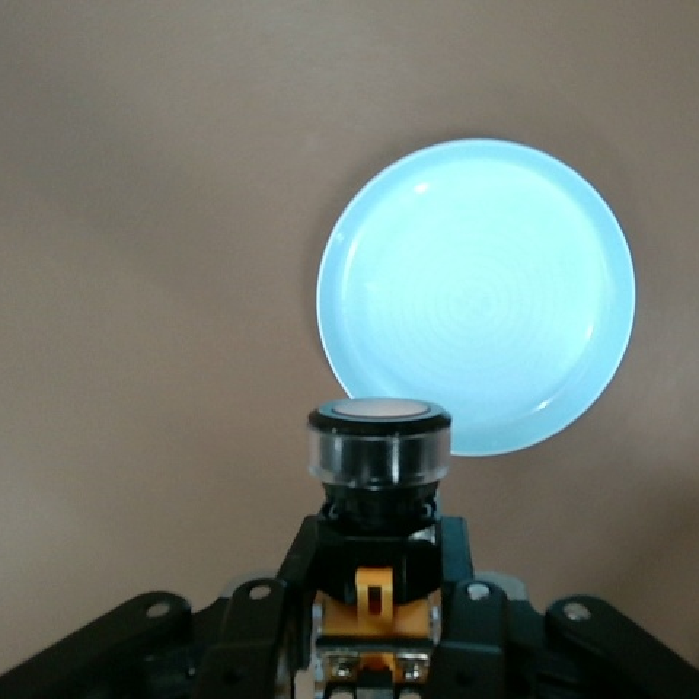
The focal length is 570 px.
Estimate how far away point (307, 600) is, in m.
0.130
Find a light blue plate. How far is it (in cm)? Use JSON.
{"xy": [476, 287], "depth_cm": 34.2}
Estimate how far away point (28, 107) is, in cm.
32.1
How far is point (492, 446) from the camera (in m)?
0.355
